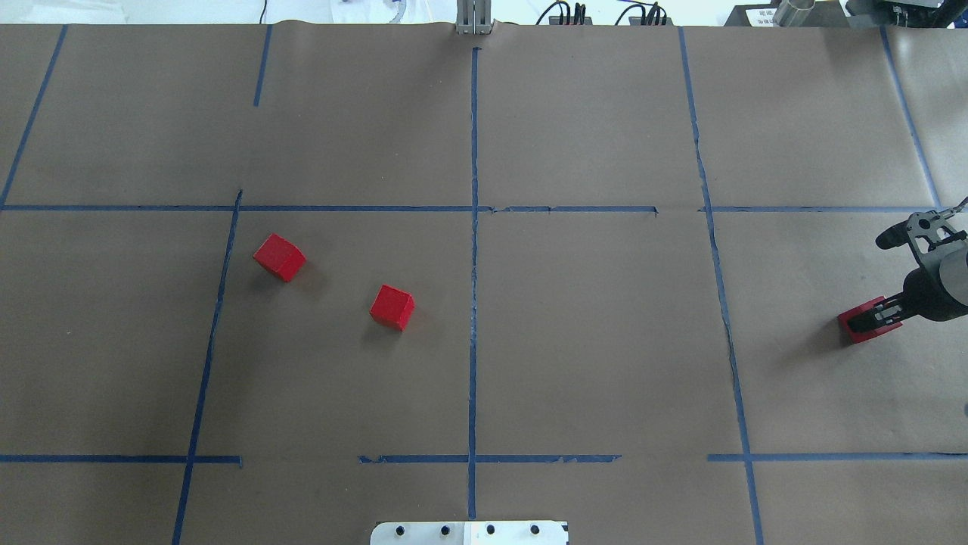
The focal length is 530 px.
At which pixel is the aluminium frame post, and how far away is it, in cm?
(473, 17), 99.1 cm
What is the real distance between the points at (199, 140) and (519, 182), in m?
0.573
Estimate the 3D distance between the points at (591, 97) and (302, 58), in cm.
55.3
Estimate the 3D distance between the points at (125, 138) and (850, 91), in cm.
132.3
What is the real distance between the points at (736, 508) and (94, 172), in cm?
115.8
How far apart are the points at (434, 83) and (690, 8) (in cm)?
64.5
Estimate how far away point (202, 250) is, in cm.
86.4
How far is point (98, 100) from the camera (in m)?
0.975
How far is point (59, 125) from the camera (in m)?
0.948
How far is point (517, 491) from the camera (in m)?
0.740
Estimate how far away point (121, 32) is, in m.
1.025
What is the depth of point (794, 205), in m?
0.903
